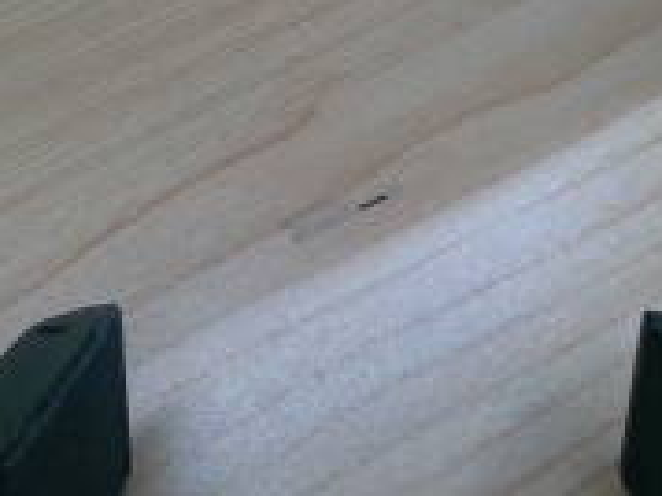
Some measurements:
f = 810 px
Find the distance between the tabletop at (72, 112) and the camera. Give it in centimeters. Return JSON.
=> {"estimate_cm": 13.7}
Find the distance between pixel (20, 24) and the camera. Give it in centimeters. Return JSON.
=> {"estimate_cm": 14.9}
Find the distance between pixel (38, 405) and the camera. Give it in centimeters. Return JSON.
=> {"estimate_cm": 7.1}
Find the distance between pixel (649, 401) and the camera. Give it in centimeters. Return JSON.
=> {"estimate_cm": 8.8}
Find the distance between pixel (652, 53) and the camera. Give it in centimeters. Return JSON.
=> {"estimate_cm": 15.0}
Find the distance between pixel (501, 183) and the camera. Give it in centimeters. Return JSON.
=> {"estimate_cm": 13.2}
